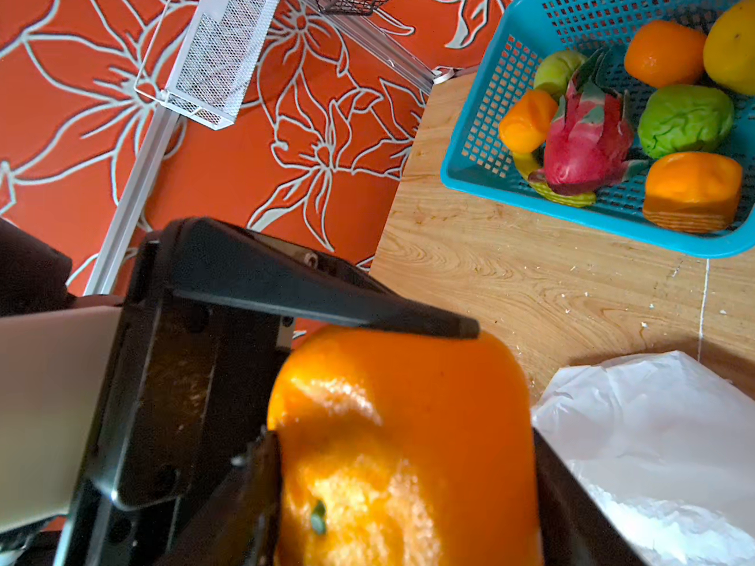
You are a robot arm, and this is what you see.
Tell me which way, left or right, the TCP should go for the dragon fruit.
right
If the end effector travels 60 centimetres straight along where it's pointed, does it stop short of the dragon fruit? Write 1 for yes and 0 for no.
0
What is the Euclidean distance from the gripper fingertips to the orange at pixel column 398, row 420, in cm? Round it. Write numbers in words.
three centimetres
